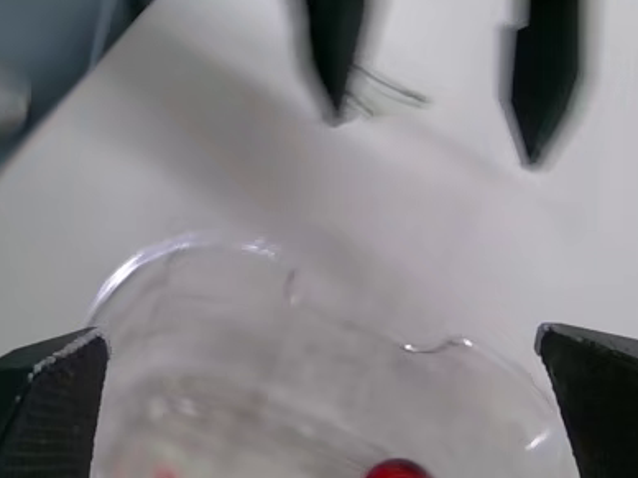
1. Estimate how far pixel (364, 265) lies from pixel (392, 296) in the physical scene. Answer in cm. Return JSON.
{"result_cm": 1.9}
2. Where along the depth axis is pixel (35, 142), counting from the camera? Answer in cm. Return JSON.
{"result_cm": 26.1}
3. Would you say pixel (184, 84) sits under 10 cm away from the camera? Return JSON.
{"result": false}
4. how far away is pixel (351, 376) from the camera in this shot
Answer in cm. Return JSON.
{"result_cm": 26.1}
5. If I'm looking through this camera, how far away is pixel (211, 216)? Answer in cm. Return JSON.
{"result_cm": 27.3}
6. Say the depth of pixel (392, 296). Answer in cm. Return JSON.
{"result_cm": 28.9}
